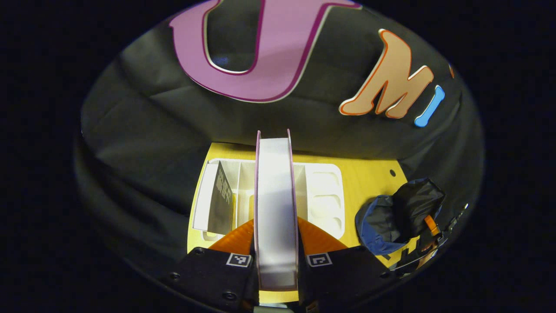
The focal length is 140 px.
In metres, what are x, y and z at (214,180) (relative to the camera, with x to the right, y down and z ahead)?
(-0.118, 0.044, 0.234)

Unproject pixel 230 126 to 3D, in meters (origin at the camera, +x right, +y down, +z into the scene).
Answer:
(-0.141, -0.109, 0.382)

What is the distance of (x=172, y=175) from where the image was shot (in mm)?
454

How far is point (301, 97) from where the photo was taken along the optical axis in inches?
11.75

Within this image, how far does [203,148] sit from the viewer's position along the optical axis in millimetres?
459

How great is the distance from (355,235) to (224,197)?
1.606ft

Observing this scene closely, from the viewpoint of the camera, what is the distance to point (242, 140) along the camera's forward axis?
1.464 feet

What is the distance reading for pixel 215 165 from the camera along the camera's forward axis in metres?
0.26

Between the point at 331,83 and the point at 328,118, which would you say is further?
the point at 328,118

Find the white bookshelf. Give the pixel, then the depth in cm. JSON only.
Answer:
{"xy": [323, 198], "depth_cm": 33.2}

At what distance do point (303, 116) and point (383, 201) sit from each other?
1.664 feet

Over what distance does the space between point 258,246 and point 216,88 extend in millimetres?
322

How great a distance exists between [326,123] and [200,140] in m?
0.42

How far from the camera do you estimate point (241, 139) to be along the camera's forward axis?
1.446 feet

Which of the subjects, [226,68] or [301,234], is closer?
[301,234]

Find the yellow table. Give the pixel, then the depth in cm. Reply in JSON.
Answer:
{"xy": [369, 182], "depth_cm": 57.3}

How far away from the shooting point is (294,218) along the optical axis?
0.10m

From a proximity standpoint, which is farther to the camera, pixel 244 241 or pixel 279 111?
pixel 279 111

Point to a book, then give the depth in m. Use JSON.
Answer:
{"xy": [276, 204], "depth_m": 0.111}

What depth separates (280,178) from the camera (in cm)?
12.6
